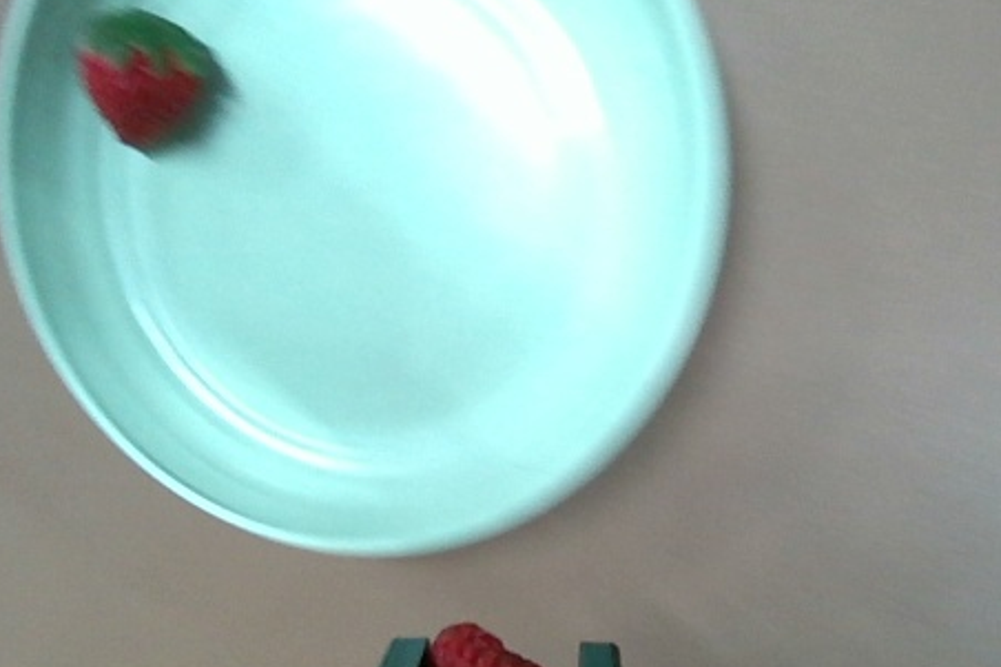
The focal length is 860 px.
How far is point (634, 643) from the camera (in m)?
0.26
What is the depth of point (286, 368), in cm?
25.5
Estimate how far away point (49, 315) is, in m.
0.24
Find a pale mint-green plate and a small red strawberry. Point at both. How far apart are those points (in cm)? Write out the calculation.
Pale mint-green plate: pixel (388, 306), depth ≈ 24.6 cm
Small red strawberry: pixel (147, 69), depth ≈ 22.5 cm
Gap in the image plane ≈ 8.5 cm
Depth gap = 24.6 − 22.5 = 2.1 cm
Distance = √(gap in the image plane² + depth gap²) = √(8.5² + 2.1²) = 8.8 cm
